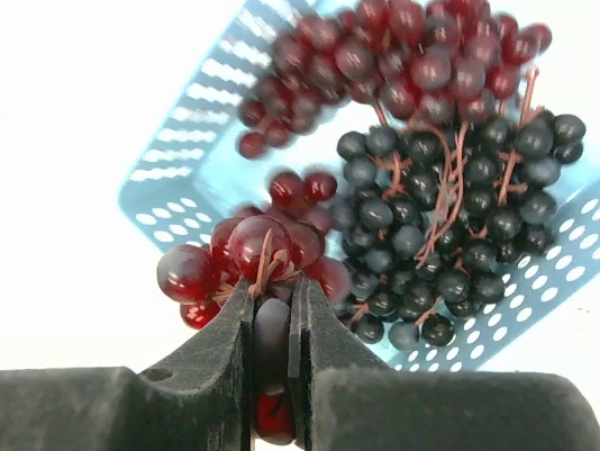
(1) What's the camera's distance to the light-blue perforated plastic basket @ (x=180, y=174)?
Solution: The depth of the light-blue perforated plastic basket @ (x=180, y=174) is 11.6 inches.
(2) Who's closer to the camera, the spot at (x=216, y=92) or the pinched grape @ (x=272, y=343)?
Solution: Between the spot at (x=216, y=92) and the pinched grape @ (x=272, y=343), the one closer to the camera is the pinched grape @ (x=272, y=343).
(3) Judge whether the spot at (x=110, y=315) lies more than 30 inches away from the camera. Write 1 for yes and 0 for no.
Solution: 0
(4) the depth at the spot at (x=352, y=237)?
Solution: From where the picture was taken, the spot at (x=352, y=237) is about 10.5 inches away.
(5) If I drew a straight line from the pinched grape @ (x=272, y=343) to the light-blue perforated plastic basket @ (x=180, y=174), how long would it be?
Solution: The vector from the pinched grape @ (x=272, y=343) to the light-blue perforated plastic basket @ (x=180, y=174) has a length of 8.4 inches.
(6) How far is the spot at (x=352, y=237) from the spot at (x=110, y=315)?
Solution: Between the spot at (x=352, y=237) and the spot at (x=110, y=315), the distance is 9.0 inches.
(7) Say the depth of the spot at (x=198, y=224).
Solution: The camera depth at the spot at (x=198, y=224) is 11.5 inches.
